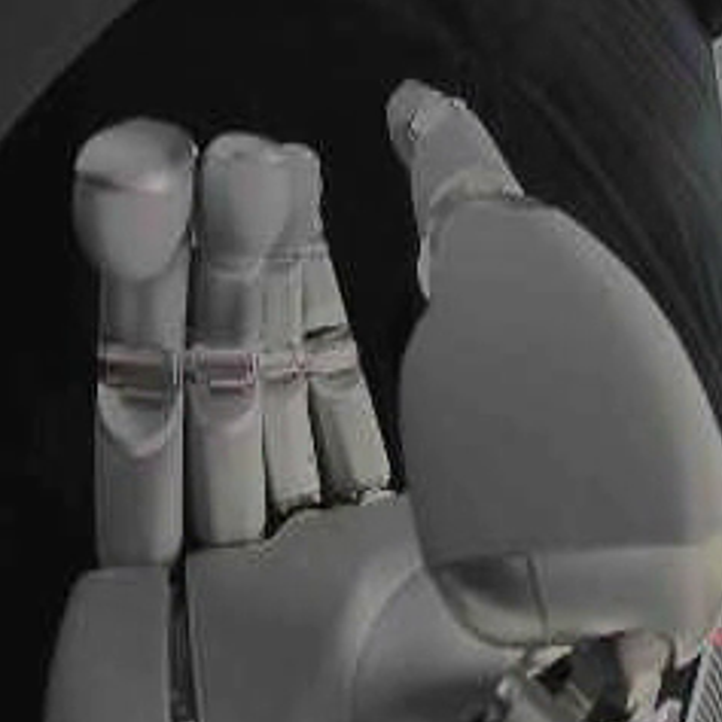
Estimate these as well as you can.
lens-to-point at (x=373, y=4) distance (metres):
0.68
the point at (x=482, y=92) distance from lens (metres):
0.78
camera depth of the point at (x=705, y=309) (metres):
1.17
front-most of the point at (x=434, y=53), the point at (x=714, y=65):
point at (x=434, y=53)
